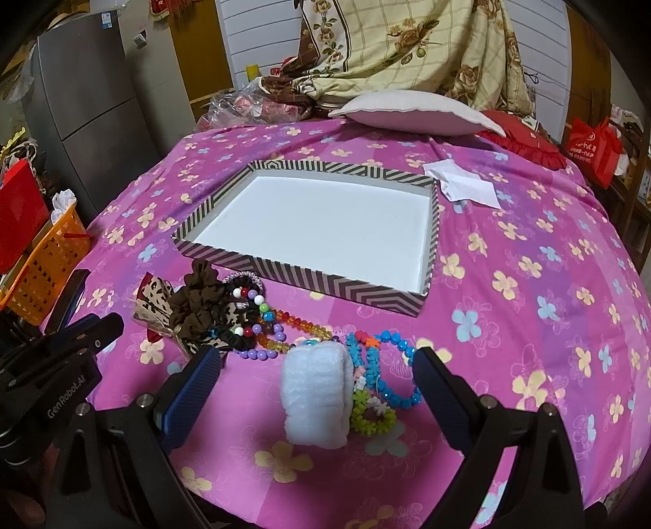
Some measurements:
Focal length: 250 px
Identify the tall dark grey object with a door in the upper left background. It looks like a refrigerator.
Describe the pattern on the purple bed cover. It is printed with small flowers in yellow, white and blue.
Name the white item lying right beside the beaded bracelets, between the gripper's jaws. A rolled white cloth
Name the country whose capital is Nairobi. Kenya
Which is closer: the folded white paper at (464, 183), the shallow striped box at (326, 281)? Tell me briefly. That's the shallow striped box.
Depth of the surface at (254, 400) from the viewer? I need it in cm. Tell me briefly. Estimated at 19.6 centimetres.
